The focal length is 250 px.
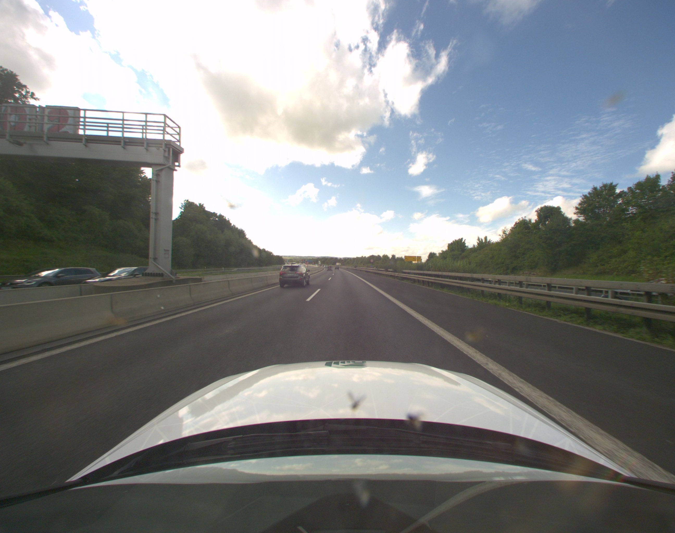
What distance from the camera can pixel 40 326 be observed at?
17.4 ft

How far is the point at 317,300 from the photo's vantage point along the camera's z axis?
1146 cm

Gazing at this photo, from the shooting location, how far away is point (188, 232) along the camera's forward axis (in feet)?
230

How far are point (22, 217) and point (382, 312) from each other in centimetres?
5581

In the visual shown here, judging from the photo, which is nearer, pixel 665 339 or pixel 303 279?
pixel 665 339

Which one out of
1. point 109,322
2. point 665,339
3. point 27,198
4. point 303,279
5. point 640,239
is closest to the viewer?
point 665,339

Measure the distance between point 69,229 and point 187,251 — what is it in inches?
891

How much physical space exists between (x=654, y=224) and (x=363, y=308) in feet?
123

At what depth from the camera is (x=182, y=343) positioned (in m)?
5.03

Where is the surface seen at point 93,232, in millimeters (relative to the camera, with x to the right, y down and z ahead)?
(-46504, -5928, 47167)

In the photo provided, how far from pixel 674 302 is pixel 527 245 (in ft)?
153

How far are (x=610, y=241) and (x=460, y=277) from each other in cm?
2985

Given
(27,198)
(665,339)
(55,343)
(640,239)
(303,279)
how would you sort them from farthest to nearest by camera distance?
(27,198), (640,239), (303,279), (55,343), (665,339)

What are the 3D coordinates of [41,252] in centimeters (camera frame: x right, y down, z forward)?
(-4342, -178, 3641)

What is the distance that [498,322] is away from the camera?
6767 millimetres

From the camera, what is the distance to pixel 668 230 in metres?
25.0

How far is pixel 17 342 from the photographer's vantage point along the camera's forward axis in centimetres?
483

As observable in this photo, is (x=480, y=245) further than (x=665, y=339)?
Yes

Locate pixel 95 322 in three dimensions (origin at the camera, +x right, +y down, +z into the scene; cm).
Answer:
(-623, 143, 638)

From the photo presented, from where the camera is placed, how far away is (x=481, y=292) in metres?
12.7

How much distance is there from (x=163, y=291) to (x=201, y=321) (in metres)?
3.06

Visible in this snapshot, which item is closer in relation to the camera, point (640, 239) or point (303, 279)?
point (303, 279)

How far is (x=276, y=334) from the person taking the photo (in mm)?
5775
